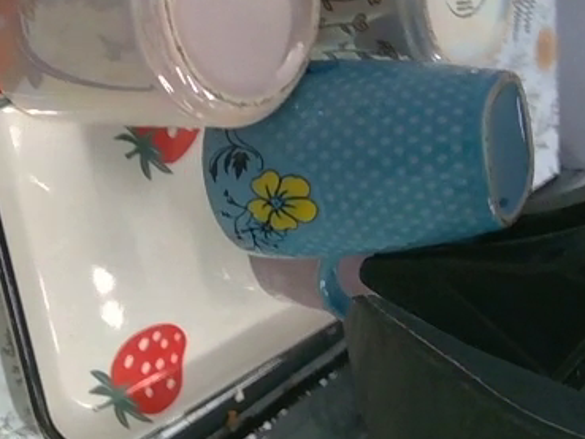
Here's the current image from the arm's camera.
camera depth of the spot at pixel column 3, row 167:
281 mm
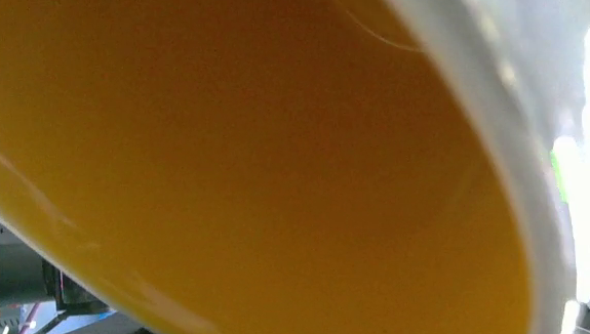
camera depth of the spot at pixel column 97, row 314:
459 mm
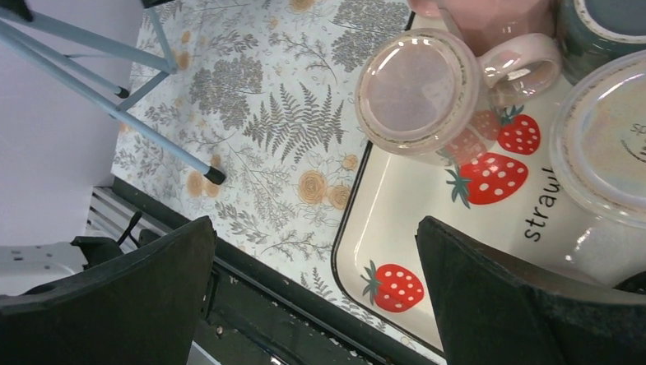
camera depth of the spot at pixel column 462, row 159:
304 mm
